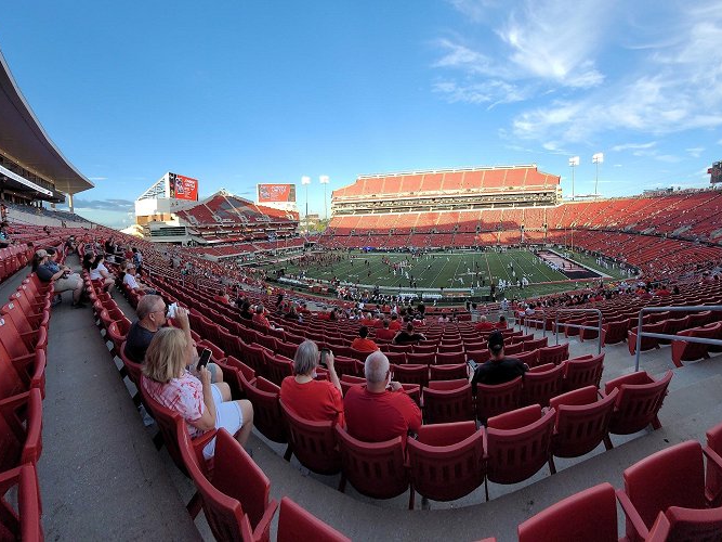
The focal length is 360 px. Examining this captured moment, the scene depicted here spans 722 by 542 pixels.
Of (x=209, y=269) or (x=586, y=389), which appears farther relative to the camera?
(x=209, y=269)

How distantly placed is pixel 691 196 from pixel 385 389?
82.6 m

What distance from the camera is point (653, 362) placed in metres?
5.96

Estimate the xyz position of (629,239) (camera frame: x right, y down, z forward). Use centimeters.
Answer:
(3884, -460, 5200)

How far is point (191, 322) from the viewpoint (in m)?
7.89

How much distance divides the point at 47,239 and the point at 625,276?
4498 cm

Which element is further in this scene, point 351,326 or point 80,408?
point 351,326

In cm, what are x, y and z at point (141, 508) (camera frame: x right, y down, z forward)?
(-141, 153, 236)

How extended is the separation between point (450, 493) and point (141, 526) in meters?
2.04

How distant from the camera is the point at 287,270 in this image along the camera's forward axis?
4748cm

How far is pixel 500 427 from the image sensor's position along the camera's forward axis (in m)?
2.89

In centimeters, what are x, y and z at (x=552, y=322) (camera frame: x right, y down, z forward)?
(642, 173, 1208)

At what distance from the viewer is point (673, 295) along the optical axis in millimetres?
12667

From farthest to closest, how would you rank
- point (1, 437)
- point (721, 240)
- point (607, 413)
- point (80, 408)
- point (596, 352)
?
point (721, 240), point (596, 352), point (80, 408), point (607, 413), point (1, 437)

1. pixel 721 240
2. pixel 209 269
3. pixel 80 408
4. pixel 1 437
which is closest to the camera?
pixel 1 437

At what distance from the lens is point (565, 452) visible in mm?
3048

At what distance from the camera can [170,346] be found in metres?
2.61

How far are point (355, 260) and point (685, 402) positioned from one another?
2061 inches

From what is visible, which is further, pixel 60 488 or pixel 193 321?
pixel 193 321

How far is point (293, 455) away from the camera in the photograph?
3450 mm

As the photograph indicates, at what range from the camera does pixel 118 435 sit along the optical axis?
3154 mm

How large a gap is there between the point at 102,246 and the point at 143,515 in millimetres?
21451

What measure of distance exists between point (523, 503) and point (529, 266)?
43732 millimetres
